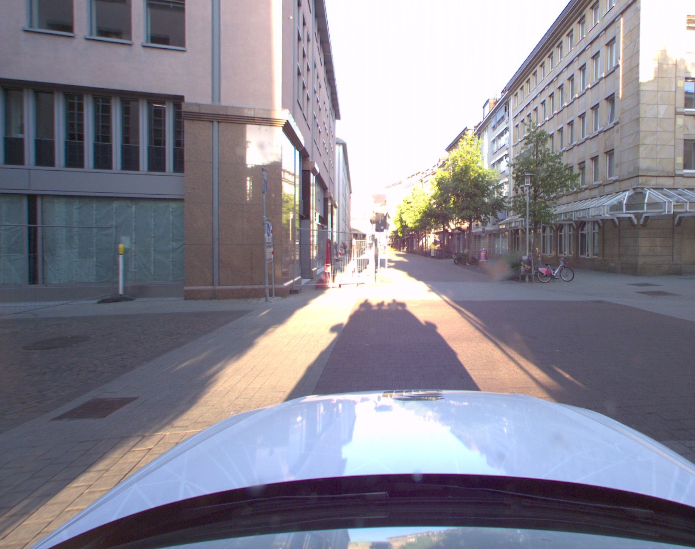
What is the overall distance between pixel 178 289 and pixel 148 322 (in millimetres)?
3364

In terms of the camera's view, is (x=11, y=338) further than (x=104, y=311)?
No

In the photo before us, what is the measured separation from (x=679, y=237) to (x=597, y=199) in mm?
4363

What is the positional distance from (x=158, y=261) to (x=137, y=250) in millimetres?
625

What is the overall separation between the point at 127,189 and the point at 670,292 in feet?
56.8

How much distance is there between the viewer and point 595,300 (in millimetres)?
10245

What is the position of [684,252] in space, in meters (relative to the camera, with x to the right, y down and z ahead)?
(16.64, -1.02, 15.68)

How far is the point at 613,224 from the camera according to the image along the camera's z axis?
1788 centimetres

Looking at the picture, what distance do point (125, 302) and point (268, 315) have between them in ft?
15.4

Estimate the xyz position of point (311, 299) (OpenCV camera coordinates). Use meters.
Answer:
(-0.90, 0.68, 10.77)

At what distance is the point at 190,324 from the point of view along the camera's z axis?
26.8ft

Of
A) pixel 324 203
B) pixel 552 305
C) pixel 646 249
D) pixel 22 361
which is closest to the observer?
pixel 22 361

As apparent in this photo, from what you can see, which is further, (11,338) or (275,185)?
(275,185)

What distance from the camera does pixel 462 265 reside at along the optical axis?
30307 millimetres

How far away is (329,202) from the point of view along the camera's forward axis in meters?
28.1

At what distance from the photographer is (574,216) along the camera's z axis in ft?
62.7

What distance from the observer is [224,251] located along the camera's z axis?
11328 millimetres

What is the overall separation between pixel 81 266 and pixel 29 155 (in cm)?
310

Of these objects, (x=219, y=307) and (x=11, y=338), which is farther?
(x=219, y=307)

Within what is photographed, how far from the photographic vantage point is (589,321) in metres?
7.12

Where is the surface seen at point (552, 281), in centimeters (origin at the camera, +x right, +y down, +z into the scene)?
(948, 34, 1572)

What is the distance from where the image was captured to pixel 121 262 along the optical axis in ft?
36.7

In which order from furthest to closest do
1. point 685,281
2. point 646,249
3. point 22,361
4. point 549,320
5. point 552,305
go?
point 646,249
point 685,281
point 552,305
point 549,320
point 22,361
